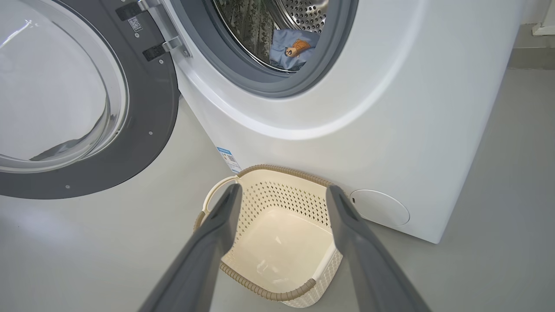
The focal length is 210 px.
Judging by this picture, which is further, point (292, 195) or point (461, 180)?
point (292, 195)

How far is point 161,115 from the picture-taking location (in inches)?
17.17

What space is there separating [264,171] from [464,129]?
14.14 inches

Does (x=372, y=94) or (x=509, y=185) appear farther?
(x=509, y=185)

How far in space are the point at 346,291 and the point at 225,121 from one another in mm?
411

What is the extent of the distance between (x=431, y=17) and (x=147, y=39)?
1.387 ft

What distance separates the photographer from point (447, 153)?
23.4cm

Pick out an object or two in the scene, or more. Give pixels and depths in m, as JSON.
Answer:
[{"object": "clothes", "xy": [293, 49], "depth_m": 0.377}]

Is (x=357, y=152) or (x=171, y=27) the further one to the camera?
(x=171, y=27)

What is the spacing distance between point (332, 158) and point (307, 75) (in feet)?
0.463

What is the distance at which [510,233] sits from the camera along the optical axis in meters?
0.340

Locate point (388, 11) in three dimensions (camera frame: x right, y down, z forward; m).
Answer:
(0.105, -0.135, 0.194)

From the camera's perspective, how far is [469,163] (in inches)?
8.90

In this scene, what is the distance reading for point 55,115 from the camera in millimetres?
335

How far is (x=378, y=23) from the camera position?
206 millimetres

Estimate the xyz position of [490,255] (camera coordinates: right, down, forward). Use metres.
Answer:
(0.349, 0.165, 0.328)

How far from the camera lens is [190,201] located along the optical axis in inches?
26.32

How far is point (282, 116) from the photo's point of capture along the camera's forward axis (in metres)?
0.384
